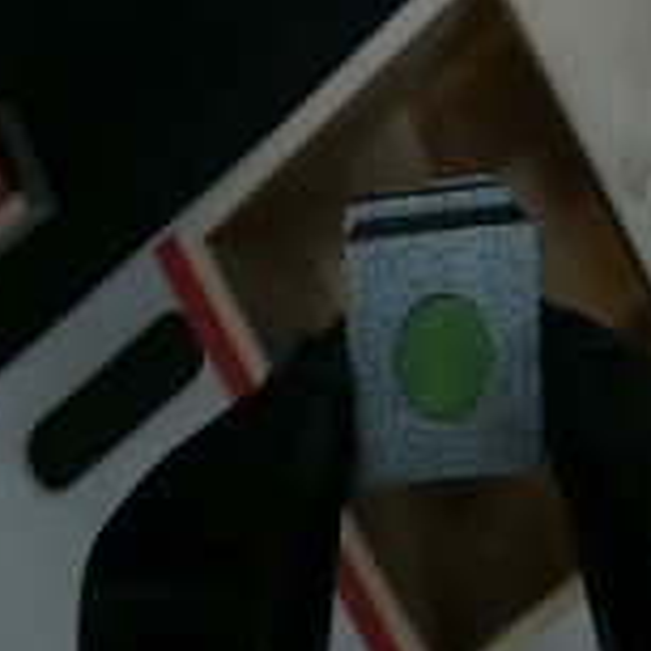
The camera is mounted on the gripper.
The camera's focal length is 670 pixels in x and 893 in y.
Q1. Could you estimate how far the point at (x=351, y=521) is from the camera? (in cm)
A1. 17.2cm

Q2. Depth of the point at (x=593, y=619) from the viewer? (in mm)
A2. 109mm

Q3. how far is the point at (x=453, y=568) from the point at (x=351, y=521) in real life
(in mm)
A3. 56mm

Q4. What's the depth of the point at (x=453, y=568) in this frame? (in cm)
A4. 21.2cm

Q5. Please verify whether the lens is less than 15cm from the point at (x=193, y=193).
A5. No

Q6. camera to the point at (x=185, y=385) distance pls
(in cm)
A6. 28.9cm

